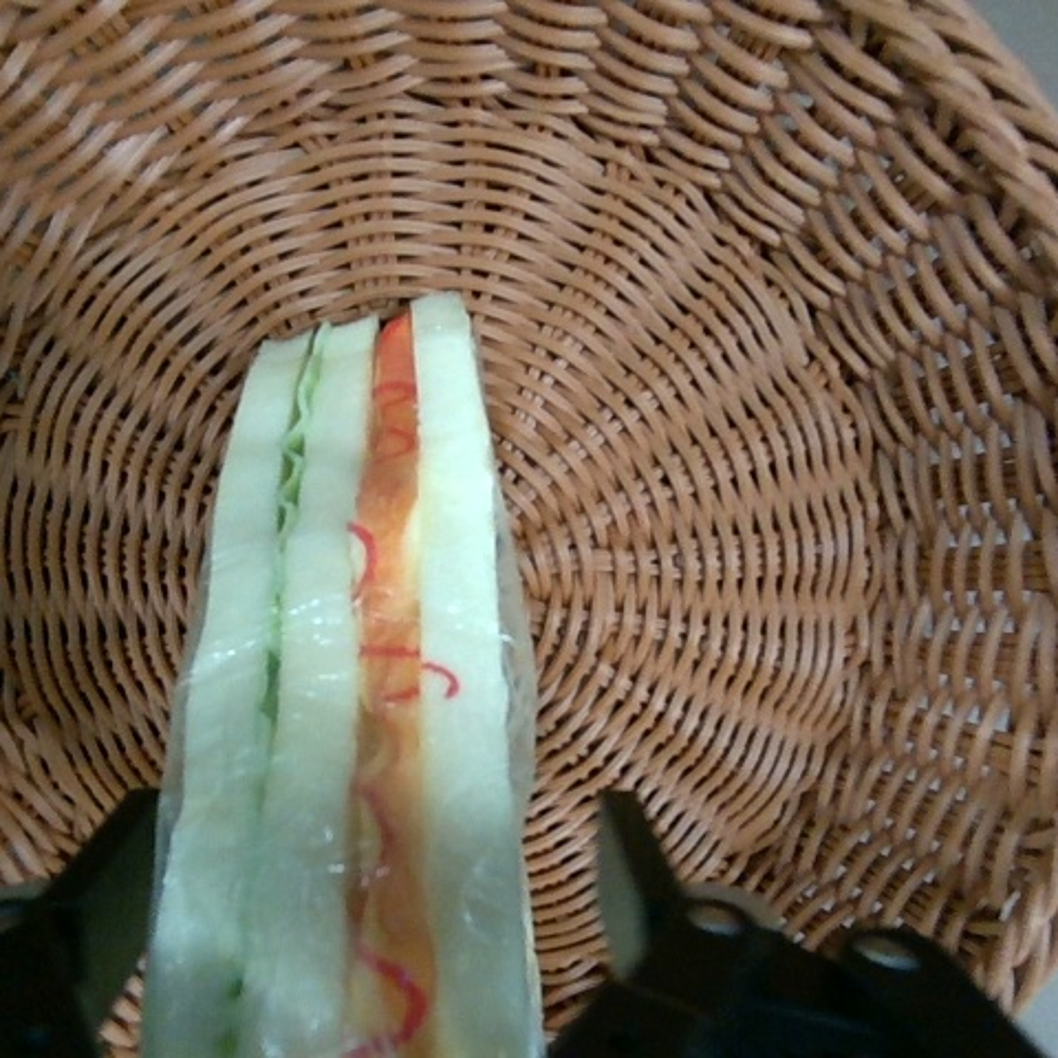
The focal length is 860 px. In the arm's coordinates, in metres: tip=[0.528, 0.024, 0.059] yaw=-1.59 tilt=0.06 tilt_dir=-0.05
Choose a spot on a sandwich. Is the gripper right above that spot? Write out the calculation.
Sandwich: at (347, 726)
Where the gripper would land: (389, 814)
Error right in the image ~ -0.004 m
Error up in the image ~ 0.029 m
Image right, in the arm's axes = (cos(yaw), sin(yaw)) = (cos(-1.59), sin(-1.59)) = (-0.019, -1.000)
Image up, in the arm's axes = (-sin(yaw), cos(yaw)) = (1.000, -0.019)
Move = error right * image right + error up * image up = -0.004 * (-0.019, -1.000) + 0.029 * (1.000, -0.019) = (0.029, 0.003) m
Target = tip + move = (0.528, 0.024) + (0.029, 0.003) = (0.557, 0.027) m
Distance to move = sqrt(0.029**2 + 0.003**2) = 0.029 m
Lined up (within 0.02 m)? 0.029 >= 0.02, so no
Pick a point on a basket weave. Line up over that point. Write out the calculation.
Basket weave: at (801, 505)
Where the gripper would land: (389, 814)
Error right in the image ~ 0.094 m
Error up in the image ~ 0.056 m
Image right, in the arm's axes = (cos(yaw), sin(yaw)) = (cos(-1.59), sin(-1.59)) = (-0.019, -1.000)
Image up, in the arm's axes = (-sin(yaw), cos(yaw)) = (1.000, -0.019)
Move = error right * image right + error up * image up = 0.094 * (-0.019, -1.000) + 0.056 * (1.000, -0.019) = (0.054, -0.095) m
Target = tip + move = (0.528, 0.024) + (0.054, -0.095) = (0.582, -0.071) m
Distance to move = sqrt(0.054**2 + (-0.095)**2) = 0.109 m
Lined up to begin with (within 0.02 m)? 0.109 >= 0.02, so no
